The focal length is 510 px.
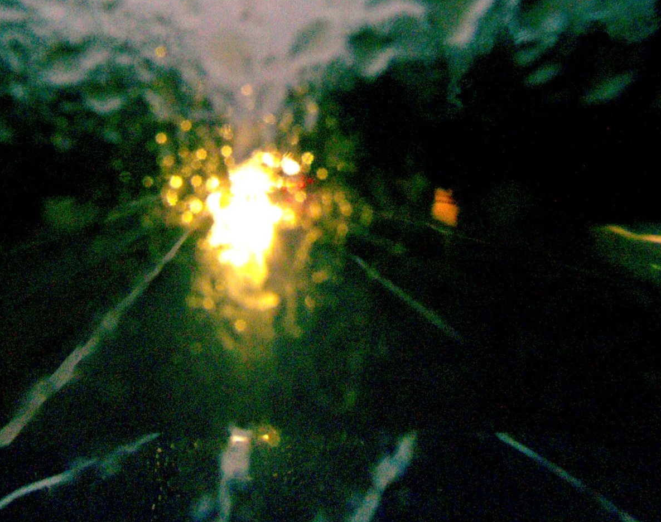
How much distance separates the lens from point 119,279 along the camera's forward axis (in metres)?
8.21

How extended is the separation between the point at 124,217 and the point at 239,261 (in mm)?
13604

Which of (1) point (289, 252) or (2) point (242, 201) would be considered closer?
(1) point (289, 252)

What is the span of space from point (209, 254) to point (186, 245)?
68.9 inches

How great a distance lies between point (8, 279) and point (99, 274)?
159 centimetres

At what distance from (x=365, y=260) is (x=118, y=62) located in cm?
6388

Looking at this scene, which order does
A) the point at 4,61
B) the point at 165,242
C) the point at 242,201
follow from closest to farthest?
the point at 165,242 → the point at 242,201 → the point at 4,61

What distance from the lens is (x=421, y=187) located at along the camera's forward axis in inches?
1421

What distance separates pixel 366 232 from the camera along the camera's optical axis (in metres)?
13.5

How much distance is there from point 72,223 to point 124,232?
605 centimetres

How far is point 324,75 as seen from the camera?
2871 inches

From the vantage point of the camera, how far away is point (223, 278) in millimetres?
7983

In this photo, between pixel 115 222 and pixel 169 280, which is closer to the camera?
pixel 169 280

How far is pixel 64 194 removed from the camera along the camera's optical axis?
22.1m

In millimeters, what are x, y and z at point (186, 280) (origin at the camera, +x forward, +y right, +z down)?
(7937, -2266, 334)

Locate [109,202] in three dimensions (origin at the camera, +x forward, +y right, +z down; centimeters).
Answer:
(3030, -1384, -349)

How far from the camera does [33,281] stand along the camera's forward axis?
8.20 metres

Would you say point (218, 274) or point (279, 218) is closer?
point (218, 274)

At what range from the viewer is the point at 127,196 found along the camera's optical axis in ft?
110

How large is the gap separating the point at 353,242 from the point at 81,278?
19.4 feet

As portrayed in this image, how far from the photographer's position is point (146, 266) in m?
9.41

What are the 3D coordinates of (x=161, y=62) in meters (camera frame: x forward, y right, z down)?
(60.34, -21.47, -25.28)

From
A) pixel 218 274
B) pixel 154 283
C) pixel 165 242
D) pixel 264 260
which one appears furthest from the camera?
pixel 165 242
